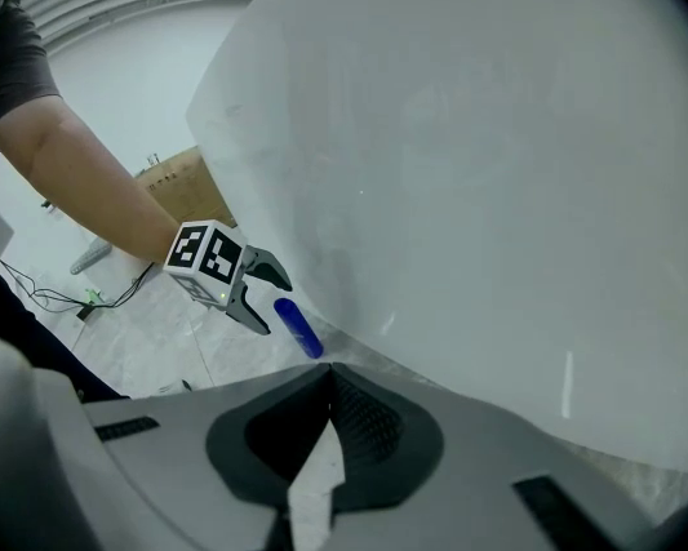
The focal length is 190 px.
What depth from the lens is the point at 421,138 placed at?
5.18 inches

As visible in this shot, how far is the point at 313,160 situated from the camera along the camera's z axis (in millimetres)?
212

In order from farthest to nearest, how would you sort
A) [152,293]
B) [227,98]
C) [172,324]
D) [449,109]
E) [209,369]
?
[152,293] → [172,324] → [209,369] → [227,98] → [449,109]

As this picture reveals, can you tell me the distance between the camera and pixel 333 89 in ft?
0.457

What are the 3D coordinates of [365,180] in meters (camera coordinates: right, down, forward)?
(0.024, -0.099, 0.189)

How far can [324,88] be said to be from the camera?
0.142 meters

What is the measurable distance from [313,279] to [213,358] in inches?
16.02

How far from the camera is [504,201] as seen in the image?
0.401 feet

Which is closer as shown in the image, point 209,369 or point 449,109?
point 449,109

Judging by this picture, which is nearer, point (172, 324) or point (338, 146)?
point (338, 146)

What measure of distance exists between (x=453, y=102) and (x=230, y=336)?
0.692 meters

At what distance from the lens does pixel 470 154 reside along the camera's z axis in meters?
0.117

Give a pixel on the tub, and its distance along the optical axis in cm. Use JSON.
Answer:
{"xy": [495, 170], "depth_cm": 11.3}

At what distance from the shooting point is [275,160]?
24.9 centimetres

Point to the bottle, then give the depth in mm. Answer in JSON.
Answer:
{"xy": [298, 328], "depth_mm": 380}

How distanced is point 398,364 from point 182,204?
4.740ft

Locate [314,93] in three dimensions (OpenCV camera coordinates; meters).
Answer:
(-0.027, -0.185, 0.151)

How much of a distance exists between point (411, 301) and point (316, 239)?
0.568ft

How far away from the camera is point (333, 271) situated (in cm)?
33.9
